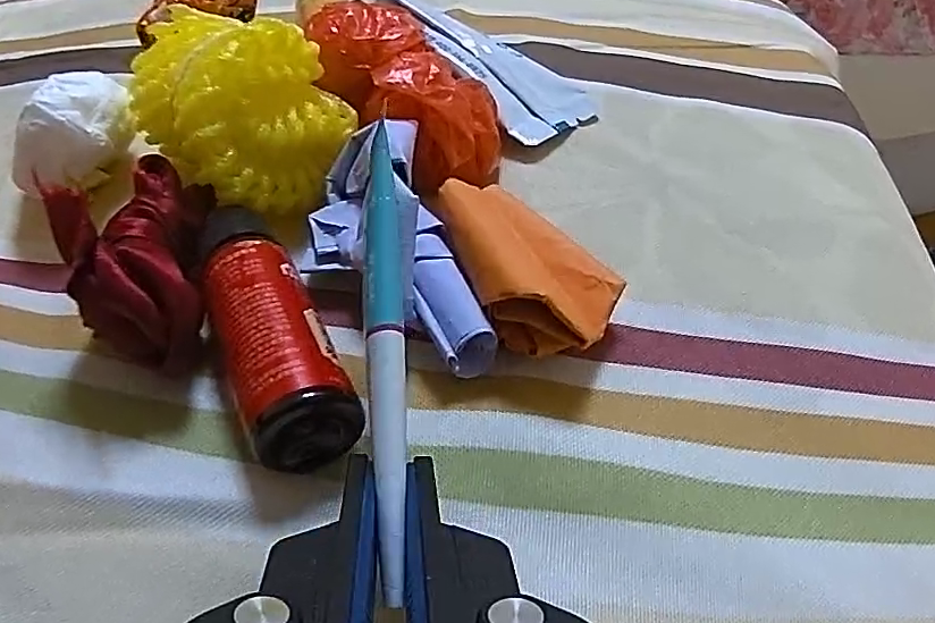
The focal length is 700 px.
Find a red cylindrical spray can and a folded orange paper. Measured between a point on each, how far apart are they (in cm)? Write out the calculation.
Red cylindrical spray can: at (272, 347), depth ≈ 13.7 cm
Folded orange paper: at (533, 274), depth ≈ 14.8 cm
Offset in the image plane ≈ 5.6 cm
Depth offset = 14.8 − 13.7 = 1.1 cm
Straight-line distance = √(offset in the image plane² + depth offset²) = √(5.6² + 1.1²) = 5.7 cm
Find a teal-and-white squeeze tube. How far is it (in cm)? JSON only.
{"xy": [386, 302], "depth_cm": 13.6}
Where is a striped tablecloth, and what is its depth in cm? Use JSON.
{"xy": [675, 211], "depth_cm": 19.6}
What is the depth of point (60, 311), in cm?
17.9
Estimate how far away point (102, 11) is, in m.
0.355
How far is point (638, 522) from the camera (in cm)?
12.8
